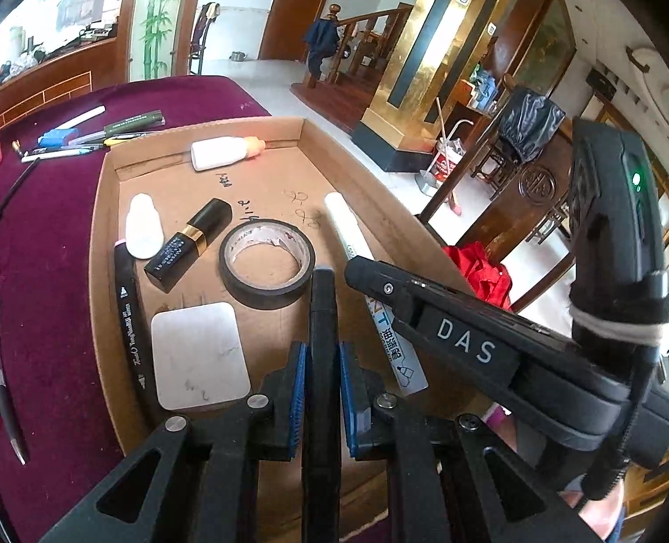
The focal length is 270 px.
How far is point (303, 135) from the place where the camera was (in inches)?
10.45

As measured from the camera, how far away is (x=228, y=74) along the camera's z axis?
2.620 meters

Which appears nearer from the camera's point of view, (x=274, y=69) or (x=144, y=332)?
(x=144, y=332)

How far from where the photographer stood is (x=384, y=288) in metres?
0.127

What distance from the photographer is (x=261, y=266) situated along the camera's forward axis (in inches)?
6.77

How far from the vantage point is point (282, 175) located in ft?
0.777

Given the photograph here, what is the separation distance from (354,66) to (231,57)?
2140mm

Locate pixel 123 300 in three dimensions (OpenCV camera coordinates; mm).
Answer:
(-118, 16, 119)

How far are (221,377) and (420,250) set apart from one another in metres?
0.154

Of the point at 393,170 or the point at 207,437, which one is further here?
the point at 393,170

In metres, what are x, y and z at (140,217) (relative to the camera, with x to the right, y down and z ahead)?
(-0.125, -0.036, 0.142)

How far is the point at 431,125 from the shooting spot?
1.747 m

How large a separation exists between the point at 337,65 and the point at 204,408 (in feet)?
11.152

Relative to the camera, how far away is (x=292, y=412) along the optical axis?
0.075 meters

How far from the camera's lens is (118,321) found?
112 mm

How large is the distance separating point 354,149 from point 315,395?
2.199 metres

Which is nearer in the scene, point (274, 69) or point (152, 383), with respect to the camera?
point (152, 383)

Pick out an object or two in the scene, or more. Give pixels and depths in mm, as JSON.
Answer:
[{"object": "cardboard tray", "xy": [100, 236], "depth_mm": 122}]
